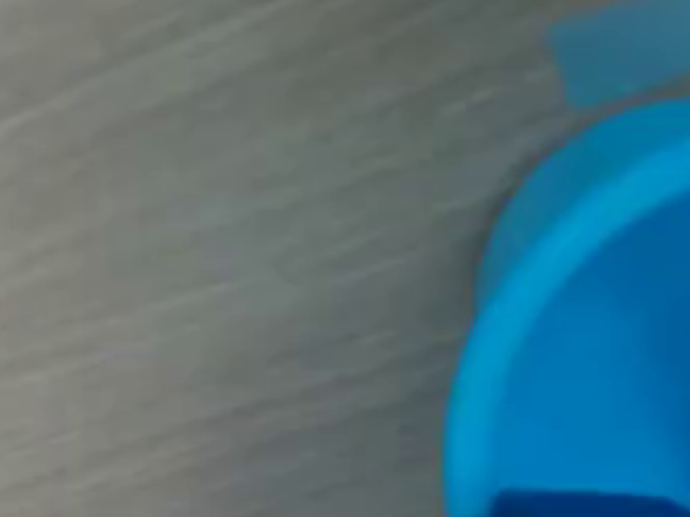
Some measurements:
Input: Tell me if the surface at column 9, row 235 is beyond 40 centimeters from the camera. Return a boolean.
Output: false
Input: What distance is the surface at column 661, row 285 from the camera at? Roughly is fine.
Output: 24 centimeters
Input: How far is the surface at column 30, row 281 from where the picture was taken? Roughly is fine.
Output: 25 centimeters
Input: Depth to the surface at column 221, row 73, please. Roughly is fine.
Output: 24 centimeters
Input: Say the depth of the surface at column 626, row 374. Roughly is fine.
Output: 25 centimeters
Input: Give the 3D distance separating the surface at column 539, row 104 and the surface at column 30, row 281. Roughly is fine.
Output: 10 centimeters
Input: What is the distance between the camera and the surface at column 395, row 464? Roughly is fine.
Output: 26 centimeters
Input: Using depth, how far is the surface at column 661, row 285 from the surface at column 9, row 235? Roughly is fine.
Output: 13 centimeters
